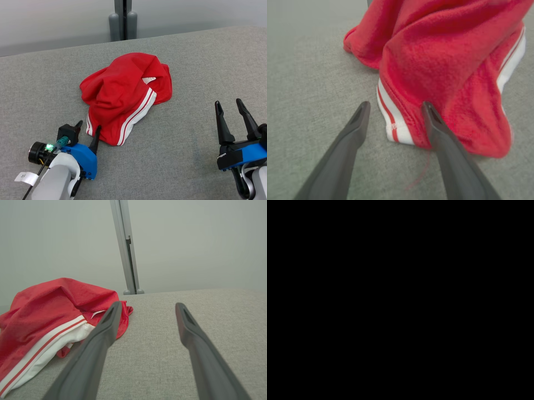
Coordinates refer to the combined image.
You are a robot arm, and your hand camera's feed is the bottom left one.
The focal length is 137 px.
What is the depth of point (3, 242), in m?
0.61
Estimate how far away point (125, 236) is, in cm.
58.8
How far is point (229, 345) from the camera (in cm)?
21.4
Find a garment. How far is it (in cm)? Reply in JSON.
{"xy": [48, 322], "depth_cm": 19.4}
